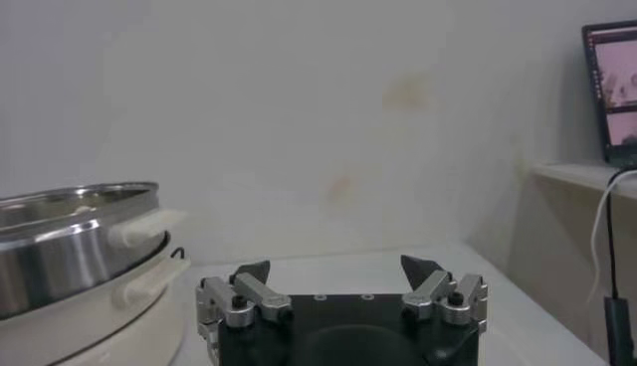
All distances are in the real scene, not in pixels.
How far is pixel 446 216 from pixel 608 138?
12.50 inches

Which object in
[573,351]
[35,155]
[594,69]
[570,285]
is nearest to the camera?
[573,351]

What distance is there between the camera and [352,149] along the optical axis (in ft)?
2.230

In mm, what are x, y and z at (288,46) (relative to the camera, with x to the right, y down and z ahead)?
(-65, -280, 642)

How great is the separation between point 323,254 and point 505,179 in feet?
1.379

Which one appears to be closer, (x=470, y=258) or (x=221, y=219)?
(x=470, y=258)

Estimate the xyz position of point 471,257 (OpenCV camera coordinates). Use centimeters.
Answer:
(29.3, 13.3, 63.8)

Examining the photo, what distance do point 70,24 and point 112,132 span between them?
21.5 cm

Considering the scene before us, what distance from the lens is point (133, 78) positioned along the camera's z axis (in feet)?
2.125

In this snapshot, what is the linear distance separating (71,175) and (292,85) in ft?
1.650

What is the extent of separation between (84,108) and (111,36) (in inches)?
6.13

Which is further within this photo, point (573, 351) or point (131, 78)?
point (131, 78)

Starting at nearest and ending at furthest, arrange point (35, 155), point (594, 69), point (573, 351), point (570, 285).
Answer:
1. point (573, 351)
2. point (594, 69)
3. point (35, 155)
4. point (570, 285)

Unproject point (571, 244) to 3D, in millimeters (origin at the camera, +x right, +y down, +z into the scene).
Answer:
(557, 122, 721)

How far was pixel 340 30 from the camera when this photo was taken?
0.639 m

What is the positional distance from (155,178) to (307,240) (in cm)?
34.4

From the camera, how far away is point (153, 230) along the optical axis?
0.341 m

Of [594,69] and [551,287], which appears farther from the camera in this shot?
[551,287]

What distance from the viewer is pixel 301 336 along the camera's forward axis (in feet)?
0.449

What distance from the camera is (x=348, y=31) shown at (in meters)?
0.639

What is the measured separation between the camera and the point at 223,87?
65.3 centimetres

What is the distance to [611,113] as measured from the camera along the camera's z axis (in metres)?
0.601

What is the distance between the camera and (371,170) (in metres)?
0.688
